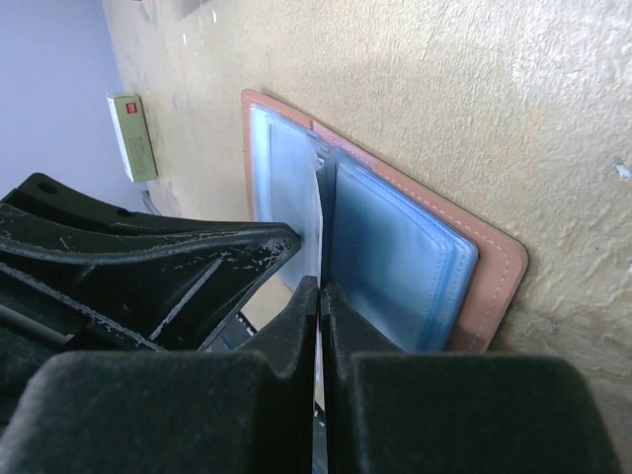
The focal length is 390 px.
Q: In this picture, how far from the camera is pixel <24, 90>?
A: approximately 0.57 metres
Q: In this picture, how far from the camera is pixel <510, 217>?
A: approximately 0.10 metres
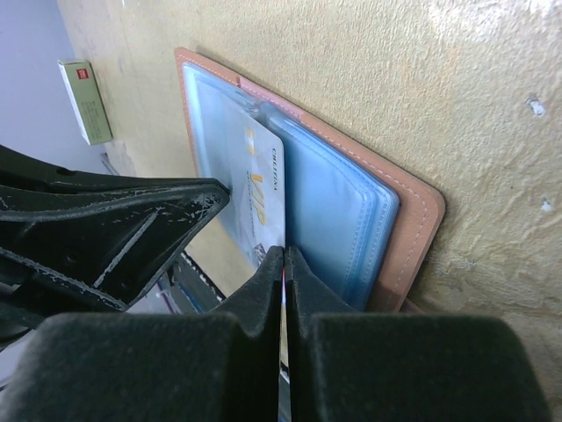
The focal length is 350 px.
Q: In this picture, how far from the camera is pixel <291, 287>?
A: approximately 0.10 metres
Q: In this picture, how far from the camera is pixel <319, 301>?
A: approximately 0.09 metres
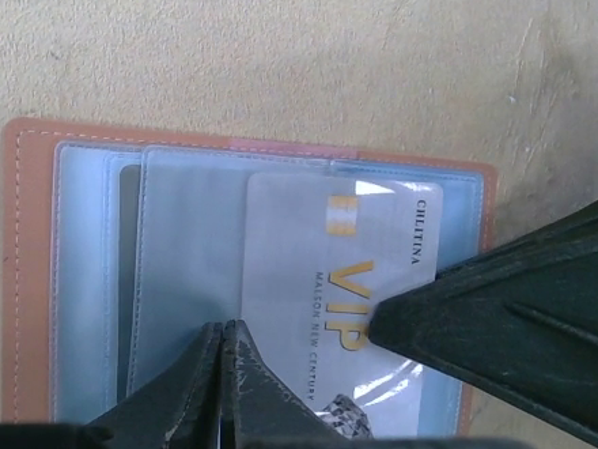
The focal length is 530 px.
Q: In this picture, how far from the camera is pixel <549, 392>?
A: approximately 0.14 metres
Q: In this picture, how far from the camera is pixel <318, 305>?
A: approximately 0.16 metres
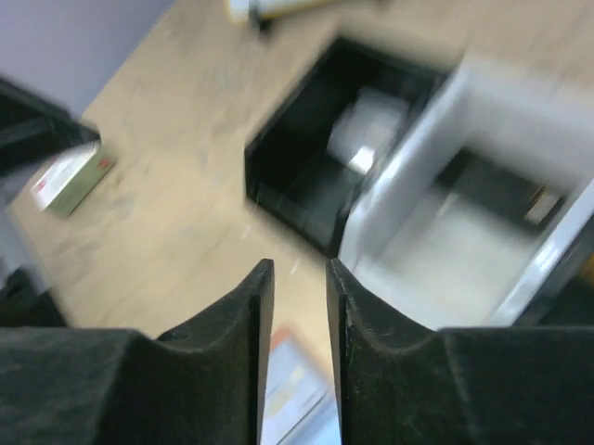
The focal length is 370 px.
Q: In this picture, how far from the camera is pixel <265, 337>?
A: approximately 0.11 metres
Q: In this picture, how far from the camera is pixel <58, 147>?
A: approximately 0.25 metres
